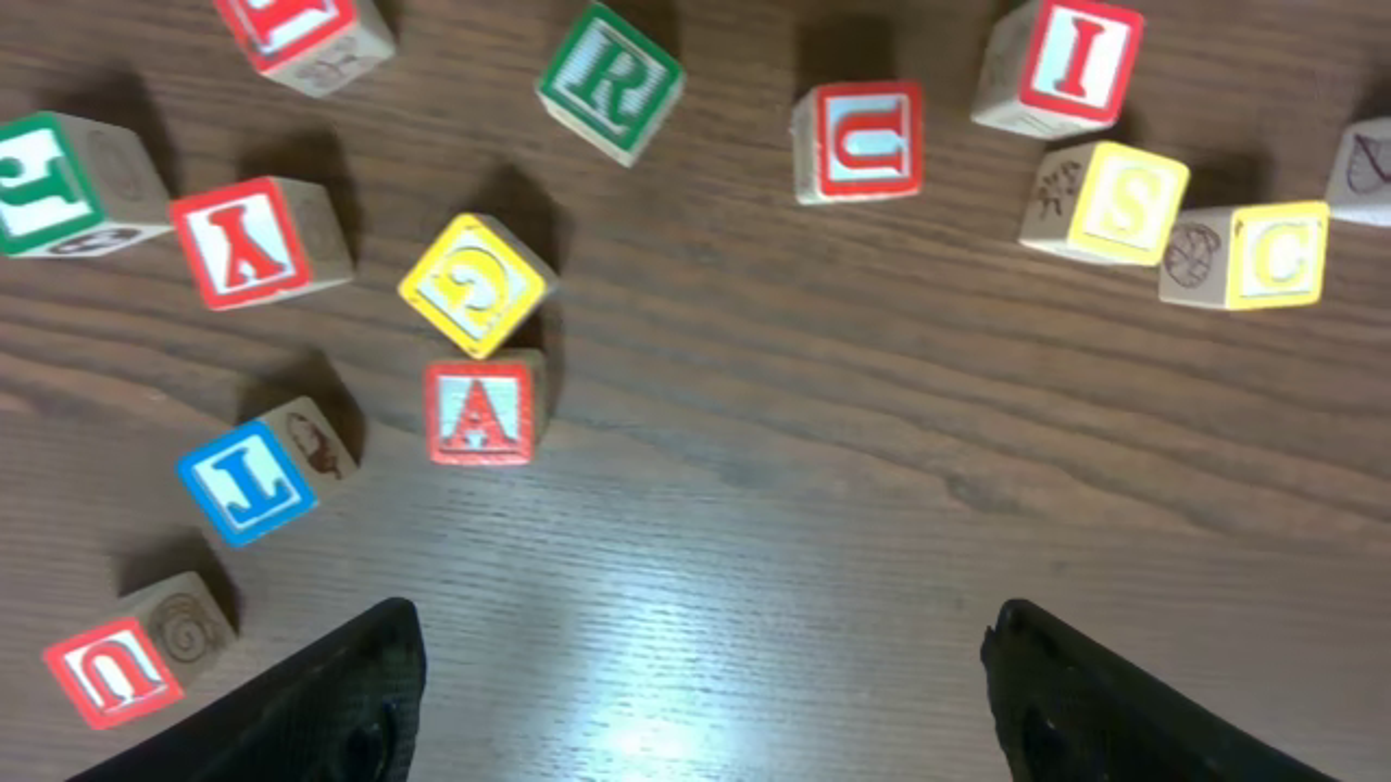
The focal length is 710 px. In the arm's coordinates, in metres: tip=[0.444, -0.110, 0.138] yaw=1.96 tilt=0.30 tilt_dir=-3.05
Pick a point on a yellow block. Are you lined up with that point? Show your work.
Yellow block: at (474, 285)
Going straight down, the gripper lands at: (659, 417)
Offset right in the image ≈ -0.052 m
Offset up in the image ≈ 0.044 m
Image right, in the arm's axes = (cos(yaw), sin(yaw)) = (cos(1.96), sin(1.96)) = (-0.379, 0.925)
Image up, in the arm's axes = (-sin(yaw), cos(yaw)) = (-0.925, -0.379)
Move = offset right * image right + offset up * image up = -0.052 * (-0.379, 0.925) + 0.044 * (-0.925, -0.379) = (-0.021, -0.065) m
Goal = tip + move = (0.444, -0.110) + (-0.021, -0.065) = (0.423, -0.175) m
Distance to move = sqrt((-0.021)^2 + (-0.065)^2) = 0.068 m
Lined up (within 0.02 m)? 0.068 >= 0.02, so no
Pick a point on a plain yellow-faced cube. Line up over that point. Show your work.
Plain yellow-faced cube: at (1109, 185)
Going straight down, the gripper lands at: (659, 417)
Offset right in the image ≈ 0.127 m
Offset up in the image ≈ 0.074 m
Image right, in the arm's axes = (cos(yaw), sin(yaw)) = (cos(1.96), sin(1.96)) = (-0.379, 0.925)
Image up, in the arm's axes = (-sin(yaw), cos(yaw)) = (-0.925, -0.379)
Move = offset right * image right + offset up * image up = 0.127 * (-0.379, 0.925) + 0.074 * (-0.925, -0.379) = (-0.117, 0.089) m
Goal = tip + move = (0.444, -0.110) + (-0.117, 0.089) = (0.327, -0.021) m
Distance to move = sqrt((-0.117)^2 + 0.089^2) = 0.147 m
Lined up before moving (within 0.02 m)? 0.147 >= 0.02, so no
